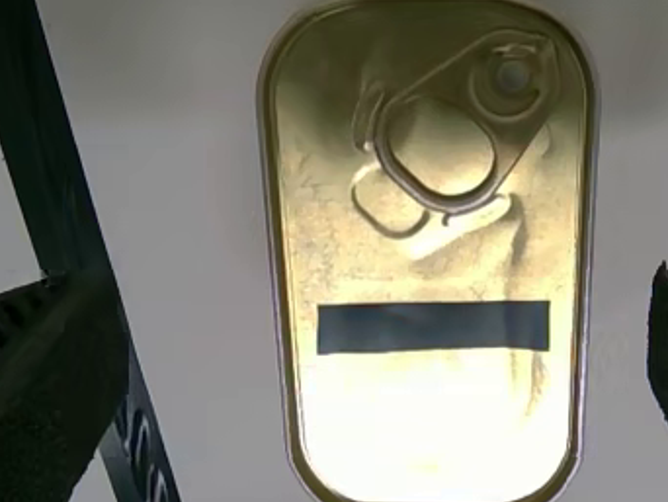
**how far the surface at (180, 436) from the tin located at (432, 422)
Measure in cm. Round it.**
9 cm.

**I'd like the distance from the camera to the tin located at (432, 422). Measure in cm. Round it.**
15 cm.

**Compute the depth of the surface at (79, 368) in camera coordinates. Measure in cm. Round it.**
11 cm.

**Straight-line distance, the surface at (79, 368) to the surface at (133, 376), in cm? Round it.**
11 cm.

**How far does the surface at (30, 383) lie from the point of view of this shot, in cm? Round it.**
9 cm.

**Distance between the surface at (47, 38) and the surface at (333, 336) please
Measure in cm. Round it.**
10 cm.

